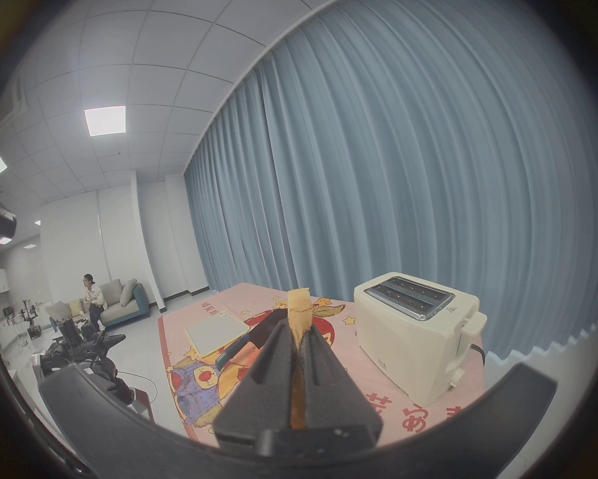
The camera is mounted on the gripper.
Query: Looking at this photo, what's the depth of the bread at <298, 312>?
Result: 8.1 cm, roughly.
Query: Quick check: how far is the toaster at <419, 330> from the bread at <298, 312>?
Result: About 20.3 cm apart.
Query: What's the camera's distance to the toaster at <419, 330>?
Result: About 16.9 cm.
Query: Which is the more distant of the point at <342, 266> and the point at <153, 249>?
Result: That's the point at <153, 249>.
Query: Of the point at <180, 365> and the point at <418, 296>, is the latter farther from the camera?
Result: no
